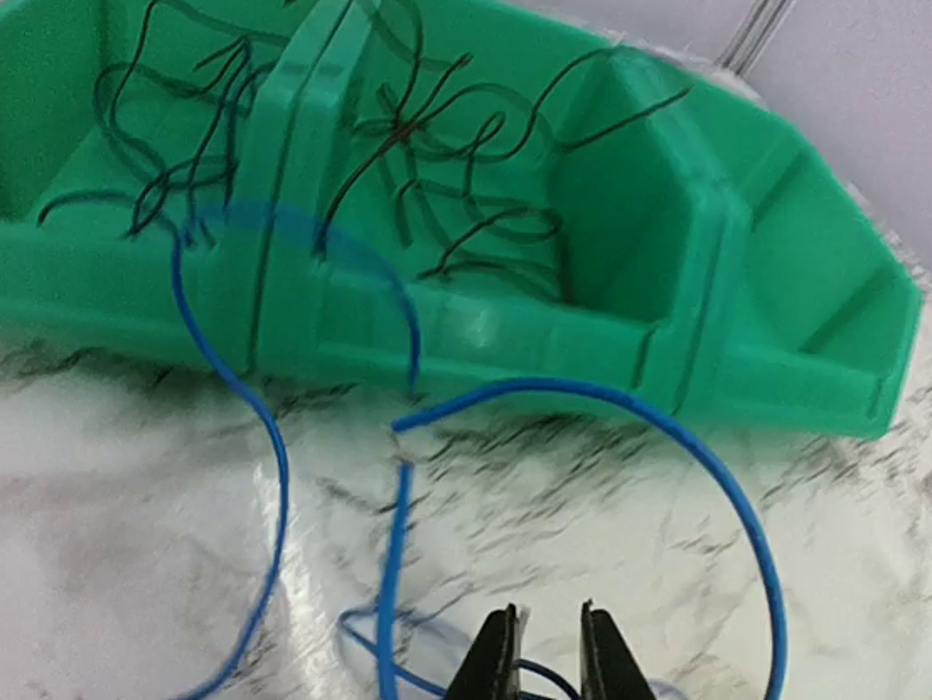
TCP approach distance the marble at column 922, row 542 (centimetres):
10.1
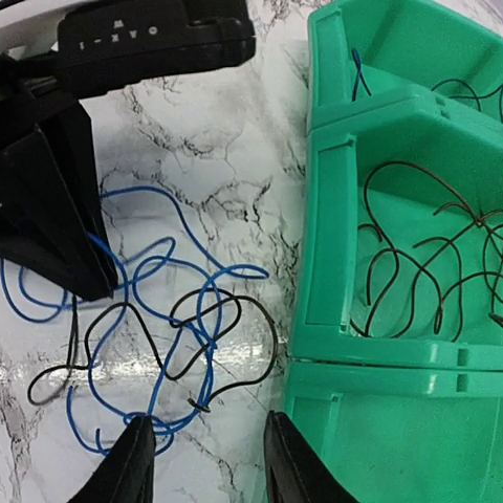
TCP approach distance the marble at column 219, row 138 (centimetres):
16.6
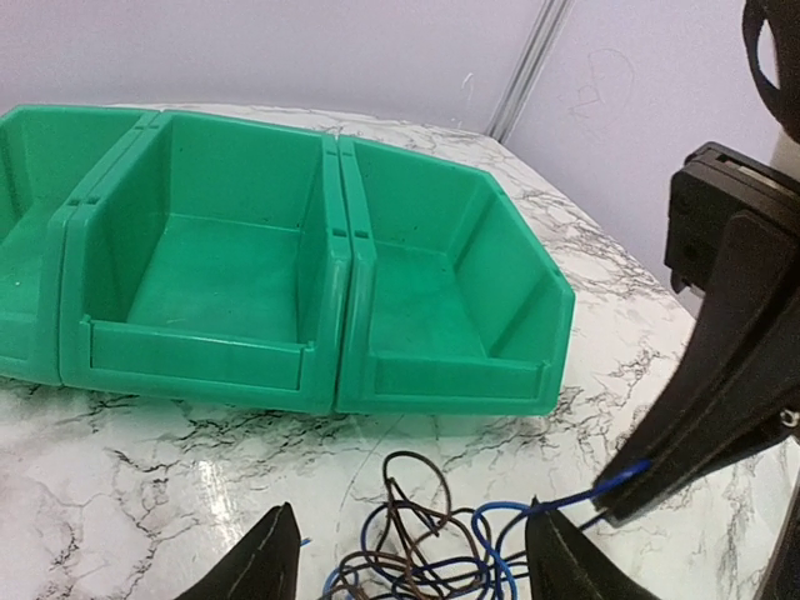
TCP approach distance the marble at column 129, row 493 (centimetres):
3.2
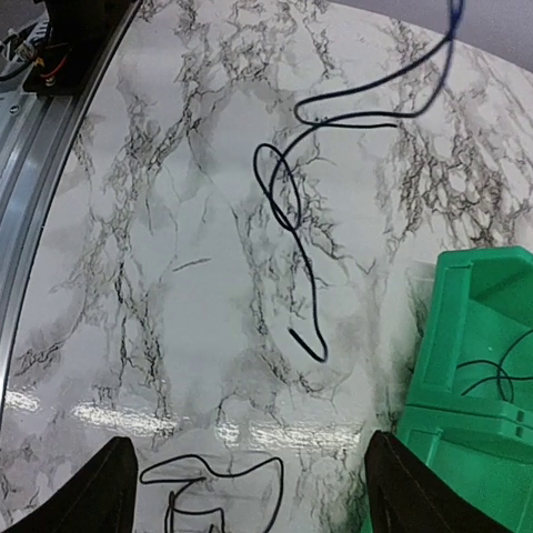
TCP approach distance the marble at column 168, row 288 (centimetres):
16.9
